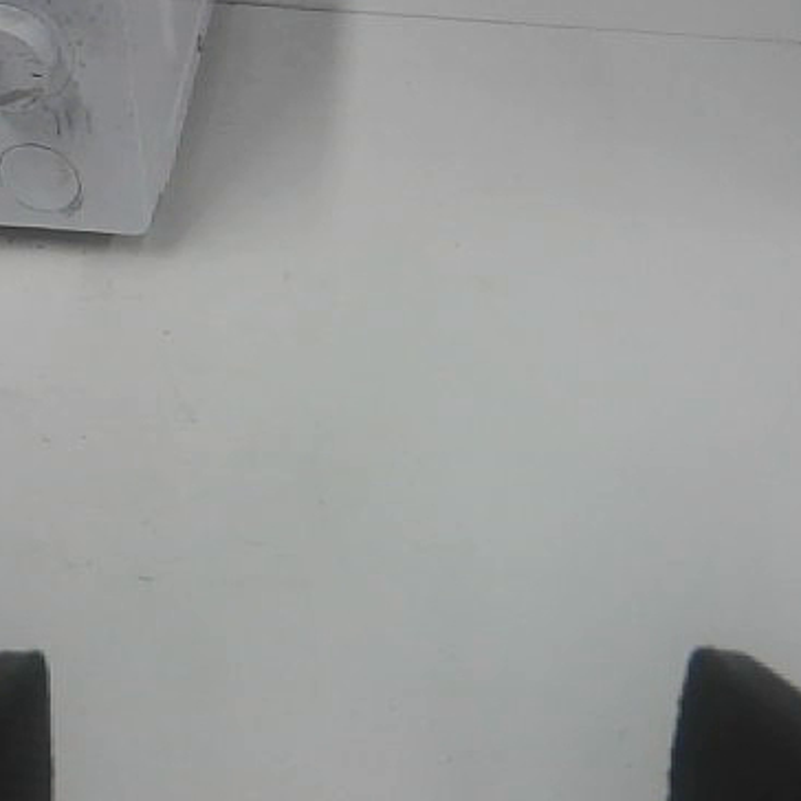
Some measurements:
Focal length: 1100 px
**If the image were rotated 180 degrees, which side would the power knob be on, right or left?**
Right.

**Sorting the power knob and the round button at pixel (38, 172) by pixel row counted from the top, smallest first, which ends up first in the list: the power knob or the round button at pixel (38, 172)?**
The power knob.

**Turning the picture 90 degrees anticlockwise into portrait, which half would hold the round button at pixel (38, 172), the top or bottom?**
Bottom.

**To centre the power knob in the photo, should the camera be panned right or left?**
Left.

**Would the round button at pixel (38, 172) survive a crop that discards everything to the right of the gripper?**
Yes.

